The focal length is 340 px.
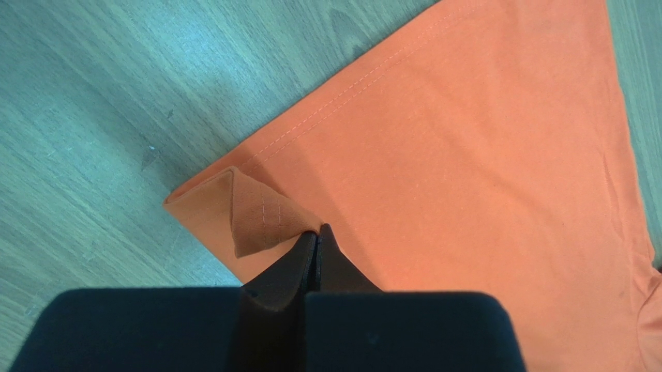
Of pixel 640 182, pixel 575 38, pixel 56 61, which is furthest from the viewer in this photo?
pixel 640 182

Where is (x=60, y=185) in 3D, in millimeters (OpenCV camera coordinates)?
(-137, -3, 167)

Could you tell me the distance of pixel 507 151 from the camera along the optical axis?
264 millimetres

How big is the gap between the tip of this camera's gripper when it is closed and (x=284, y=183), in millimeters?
67

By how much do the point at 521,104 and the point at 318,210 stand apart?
178 mm

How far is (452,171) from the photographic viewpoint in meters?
0.25

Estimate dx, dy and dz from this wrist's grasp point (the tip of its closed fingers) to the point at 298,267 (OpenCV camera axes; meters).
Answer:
(-0.004, 0.003, -0.056)

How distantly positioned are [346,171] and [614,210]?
0.29 meters

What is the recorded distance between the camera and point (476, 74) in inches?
9.27

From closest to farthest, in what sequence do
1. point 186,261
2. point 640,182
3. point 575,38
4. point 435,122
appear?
point 186,261, point 435,122, point 575,38, point 640,182

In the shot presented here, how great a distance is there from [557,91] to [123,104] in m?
0.30

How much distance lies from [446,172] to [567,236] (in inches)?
6.50

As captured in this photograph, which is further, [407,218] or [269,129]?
[407,218]

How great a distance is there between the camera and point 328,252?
0.347ft

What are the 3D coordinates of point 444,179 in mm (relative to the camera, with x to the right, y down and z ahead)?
(83, -8, 249)

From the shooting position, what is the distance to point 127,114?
0.556ft

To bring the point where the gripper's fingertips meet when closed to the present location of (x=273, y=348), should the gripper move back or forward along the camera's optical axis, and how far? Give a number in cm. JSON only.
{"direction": "back", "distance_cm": 9.6}

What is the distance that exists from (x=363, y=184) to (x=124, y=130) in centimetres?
14.1

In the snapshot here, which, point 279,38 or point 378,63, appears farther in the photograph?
point 378,63

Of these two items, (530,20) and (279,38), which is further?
(530,20)

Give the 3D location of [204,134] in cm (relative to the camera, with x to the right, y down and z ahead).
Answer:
(-7.1, -3.1, 18.4)

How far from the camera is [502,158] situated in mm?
264

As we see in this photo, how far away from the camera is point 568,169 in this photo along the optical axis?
11.54 inches

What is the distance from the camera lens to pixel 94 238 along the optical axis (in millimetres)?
178

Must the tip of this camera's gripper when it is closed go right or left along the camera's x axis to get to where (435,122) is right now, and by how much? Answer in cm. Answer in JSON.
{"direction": "right", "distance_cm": 7.7}

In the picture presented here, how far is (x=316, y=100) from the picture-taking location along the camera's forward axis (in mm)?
201

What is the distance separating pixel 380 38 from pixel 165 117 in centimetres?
13.3
